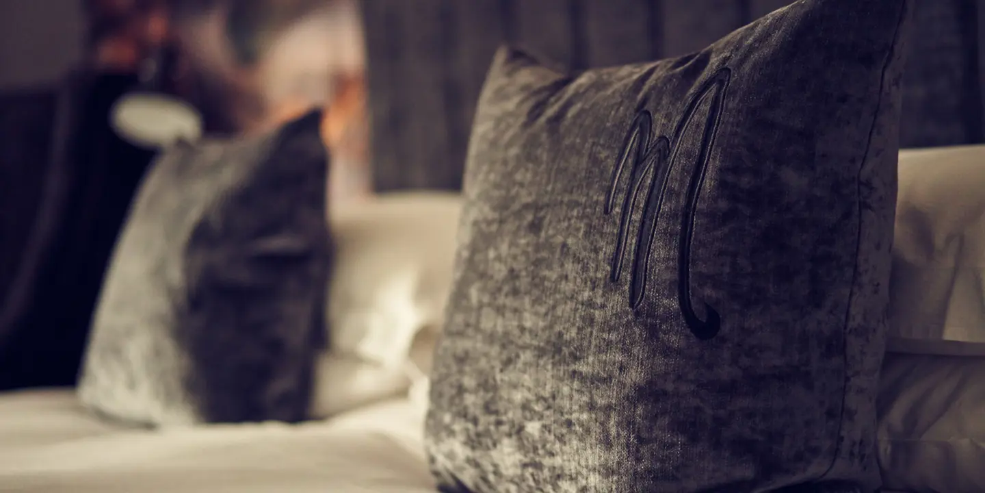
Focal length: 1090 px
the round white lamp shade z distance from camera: 206 cm
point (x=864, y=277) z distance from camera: 96 cm
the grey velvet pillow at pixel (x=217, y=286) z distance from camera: 143 cm
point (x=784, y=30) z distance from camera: 96 cm
